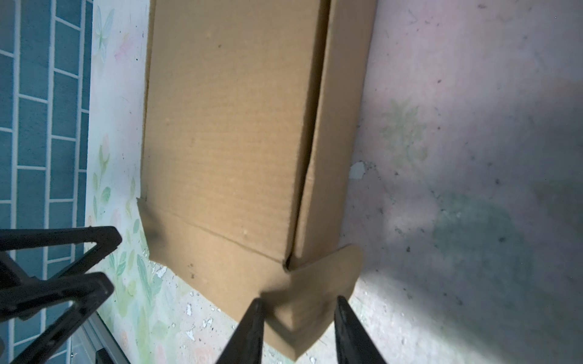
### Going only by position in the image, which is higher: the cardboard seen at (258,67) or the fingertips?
the cardboard seen at (258,67)

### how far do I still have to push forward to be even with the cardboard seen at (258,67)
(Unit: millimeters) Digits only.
44

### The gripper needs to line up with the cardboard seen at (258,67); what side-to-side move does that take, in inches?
left by 0.6

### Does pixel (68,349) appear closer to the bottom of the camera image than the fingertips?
yes

